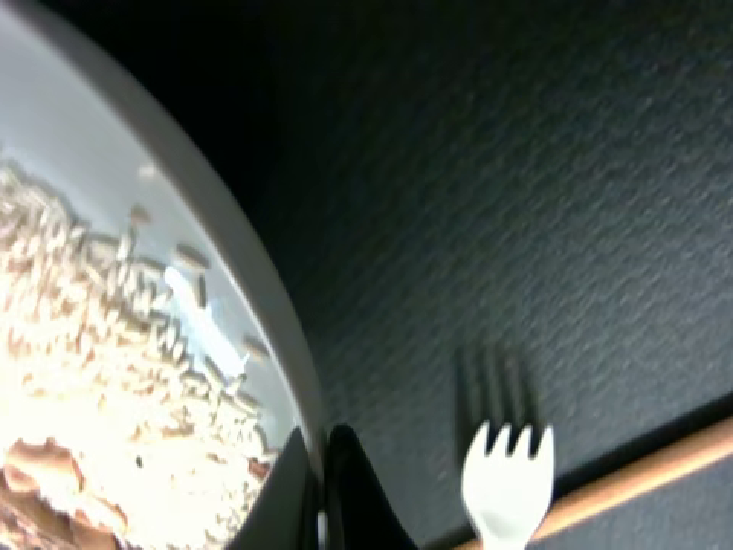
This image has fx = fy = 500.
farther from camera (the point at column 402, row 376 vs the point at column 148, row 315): the point at column 402, row 376
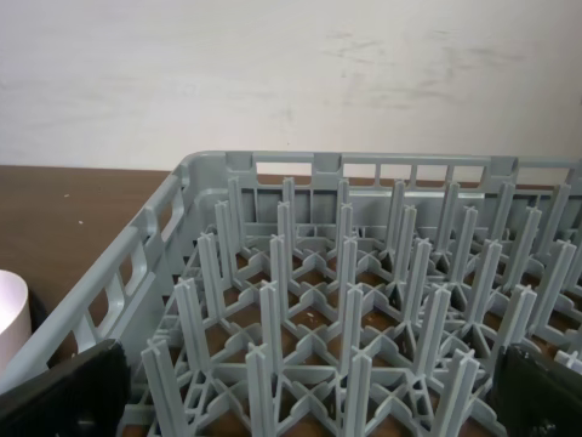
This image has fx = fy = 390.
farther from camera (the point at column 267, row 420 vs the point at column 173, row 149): the point at column 173, row 149
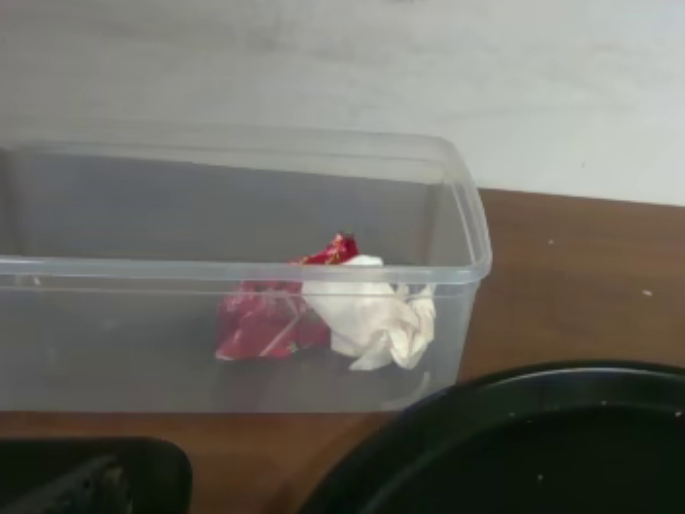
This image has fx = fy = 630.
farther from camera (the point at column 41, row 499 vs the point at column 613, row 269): the point at column 613, row 269
